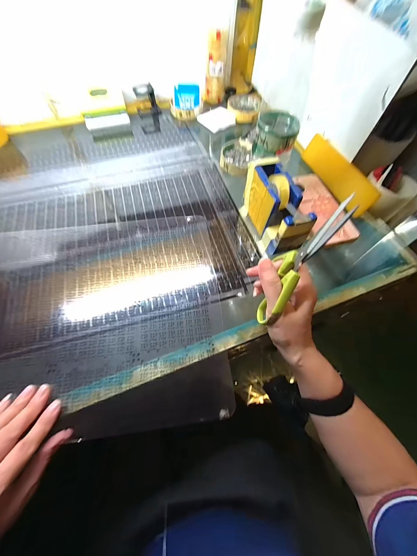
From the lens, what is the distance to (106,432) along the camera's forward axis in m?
0.37

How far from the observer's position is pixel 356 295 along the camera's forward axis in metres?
0.33

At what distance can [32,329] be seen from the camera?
0.29 m

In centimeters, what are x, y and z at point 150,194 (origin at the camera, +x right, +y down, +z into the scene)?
(-11.0, -15.6, 40.5)

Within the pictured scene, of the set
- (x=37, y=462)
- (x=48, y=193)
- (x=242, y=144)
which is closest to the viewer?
(x=37, y=462)

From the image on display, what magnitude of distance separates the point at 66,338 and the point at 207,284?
200mm

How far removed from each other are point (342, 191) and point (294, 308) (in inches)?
11.50

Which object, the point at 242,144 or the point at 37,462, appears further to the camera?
the point at 242,144

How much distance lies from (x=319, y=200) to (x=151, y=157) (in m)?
0.35

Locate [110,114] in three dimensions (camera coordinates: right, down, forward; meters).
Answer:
(-0.232, -0.388, 0.510)

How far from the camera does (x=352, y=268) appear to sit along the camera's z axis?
0.50 metres

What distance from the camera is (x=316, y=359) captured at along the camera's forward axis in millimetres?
258

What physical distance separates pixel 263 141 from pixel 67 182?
1.219 ft

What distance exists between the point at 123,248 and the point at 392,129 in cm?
54.0

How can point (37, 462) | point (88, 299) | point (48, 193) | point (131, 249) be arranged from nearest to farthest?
point (37, 462) < point (88, 299) < point (131, 249) < point (48, 193)

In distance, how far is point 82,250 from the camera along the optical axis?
345mm

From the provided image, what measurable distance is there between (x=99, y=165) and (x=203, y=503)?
26.32 inches

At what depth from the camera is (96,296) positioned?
0.31 m

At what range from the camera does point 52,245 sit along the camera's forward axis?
344mm

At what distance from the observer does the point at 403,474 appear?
0.773 feet

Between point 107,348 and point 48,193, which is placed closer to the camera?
point 107,348

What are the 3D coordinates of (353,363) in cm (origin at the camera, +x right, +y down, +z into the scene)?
(68.6, 40.4, 102.1)

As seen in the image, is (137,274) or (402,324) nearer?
(137,274)
